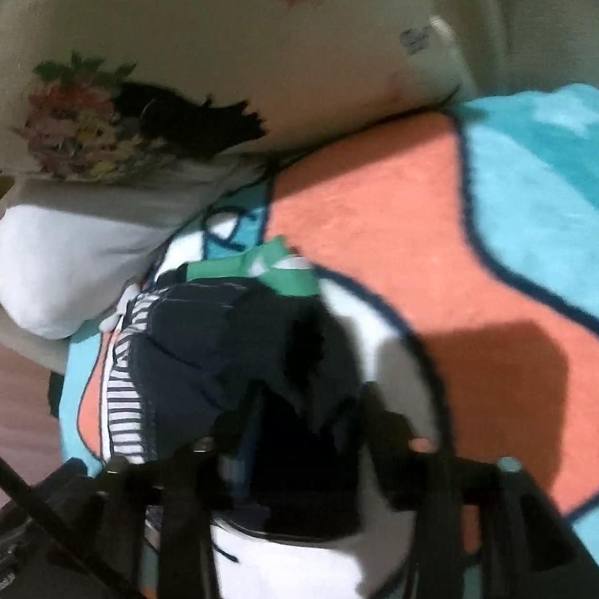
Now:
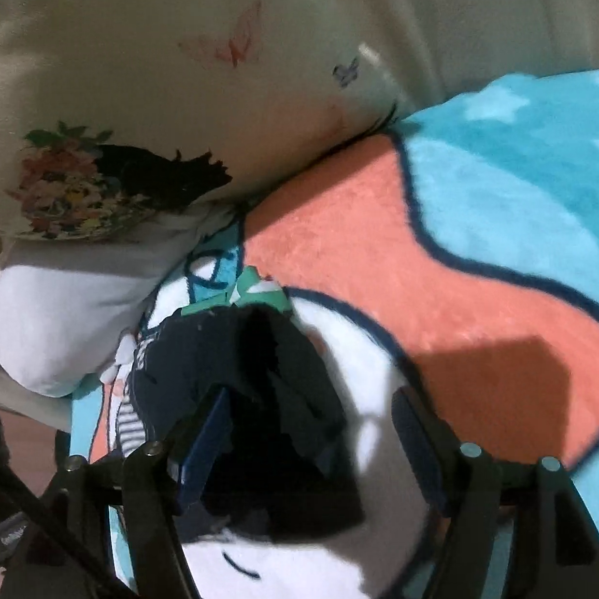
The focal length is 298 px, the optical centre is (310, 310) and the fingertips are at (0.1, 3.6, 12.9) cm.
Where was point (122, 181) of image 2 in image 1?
[141, 123]
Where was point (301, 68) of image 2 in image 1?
[365, 25]
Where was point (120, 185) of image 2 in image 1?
[139, 127]
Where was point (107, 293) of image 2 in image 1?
[116, 241]
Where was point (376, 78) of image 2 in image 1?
[443, 52]
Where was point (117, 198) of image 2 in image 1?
[134, 141]
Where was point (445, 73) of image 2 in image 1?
[516, 65]
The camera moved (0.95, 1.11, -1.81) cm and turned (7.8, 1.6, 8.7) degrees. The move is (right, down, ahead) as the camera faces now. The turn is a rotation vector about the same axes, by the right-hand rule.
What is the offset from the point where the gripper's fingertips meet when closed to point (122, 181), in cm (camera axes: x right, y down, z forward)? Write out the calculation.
Same point in image 1: (141, 123)
Lens distortion: too large to triangulate
Depth ≈ 14.1 cm
Right of the camera ≈ -11.3 cm
Down from the camera ≈ -7.8 cm
From the fingertips = (right, down, depth) - fingertips = (-11.3, -7.8, 14.1) - (0.1, 3.6, 12.9) = (-11.4, -11.4, 1.2) cm
Would the fingertips close on that exact spot? no
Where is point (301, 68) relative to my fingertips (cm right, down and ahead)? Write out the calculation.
Same point in image 1: (365, 25)
Lens distortion: too large to triangulate
Depth ≈ 11.8 cm
Right of the camera ≈ -0.5 cm
Down from the camera ≈ -12.7 cm
From the fingertips = (right, down, depth) - fingertips = (-0.5, -12.7, 11.8) - (0.1, 3.6, 12.9) = (-0.6, -16.3, -1.1) cm
Would the fingertips close on that exact spot? no
